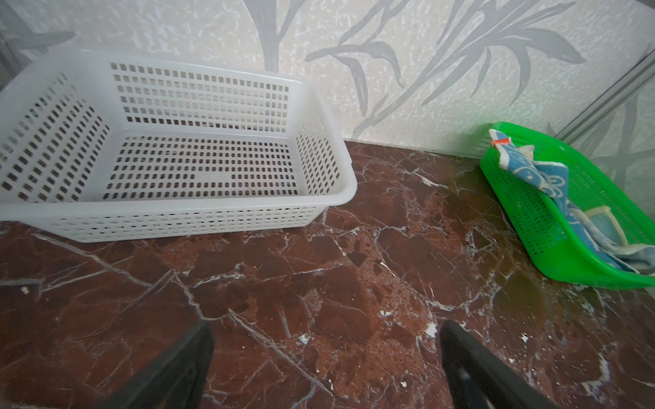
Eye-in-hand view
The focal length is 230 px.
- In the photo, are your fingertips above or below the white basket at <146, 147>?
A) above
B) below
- B
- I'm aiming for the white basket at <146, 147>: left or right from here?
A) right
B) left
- B
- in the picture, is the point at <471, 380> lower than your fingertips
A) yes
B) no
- A
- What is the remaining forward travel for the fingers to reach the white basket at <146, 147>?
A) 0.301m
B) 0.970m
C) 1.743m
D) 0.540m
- A
